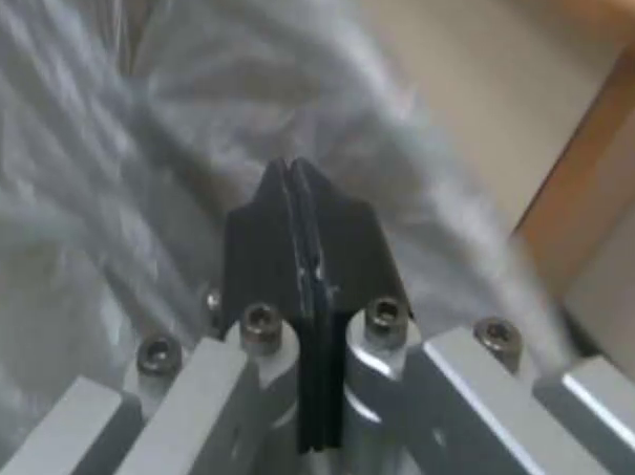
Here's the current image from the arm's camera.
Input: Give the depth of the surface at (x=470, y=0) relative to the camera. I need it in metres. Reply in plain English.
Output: From where the picture was taken, the surface at (x=470, y=0) is about 0.261 m away.
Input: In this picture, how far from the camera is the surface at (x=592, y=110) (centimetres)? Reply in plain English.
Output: From the viewpoint of this photo, the surface at (x=592, y=110) is 24.1 cm away.
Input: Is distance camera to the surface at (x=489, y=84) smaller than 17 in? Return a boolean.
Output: true
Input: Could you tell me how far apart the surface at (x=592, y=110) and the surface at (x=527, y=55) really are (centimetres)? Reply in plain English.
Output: The distance separating the surface at (x=592, y=110) and the surface at (x=527, y=55) is roughly 3.3 cm.
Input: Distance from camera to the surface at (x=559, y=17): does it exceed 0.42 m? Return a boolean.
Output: false
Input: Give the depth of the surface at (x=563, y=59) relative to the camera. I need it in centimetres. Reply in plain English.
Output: Measured from the camera, the surface at (x=563, y=59) is 24.1 cm away.
